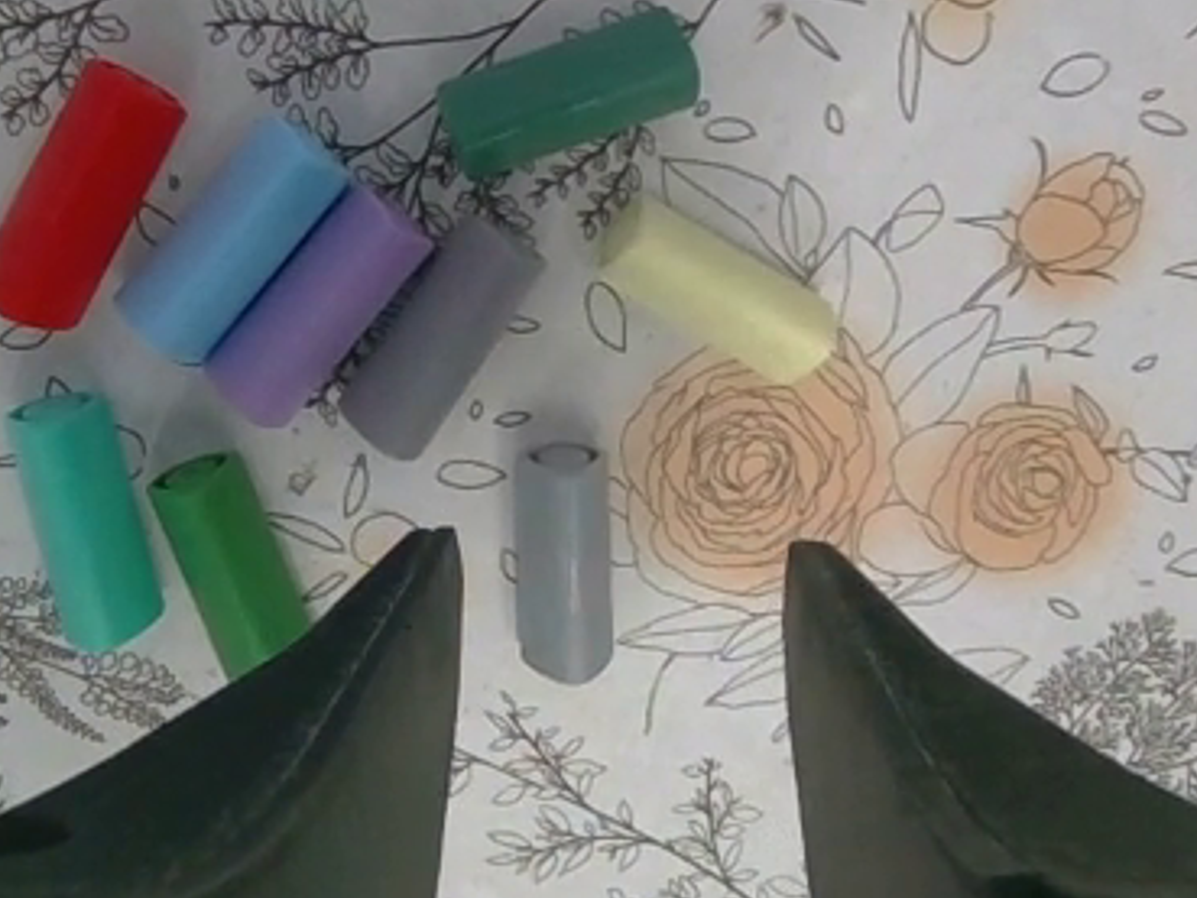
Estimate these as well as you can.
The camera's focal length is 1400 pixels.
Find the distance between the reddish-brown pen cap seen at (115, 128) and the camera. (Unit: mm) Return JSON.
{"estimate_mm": 156}
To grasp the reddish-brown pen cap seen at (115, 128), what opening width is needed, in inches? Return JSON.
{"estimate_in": 0.5}
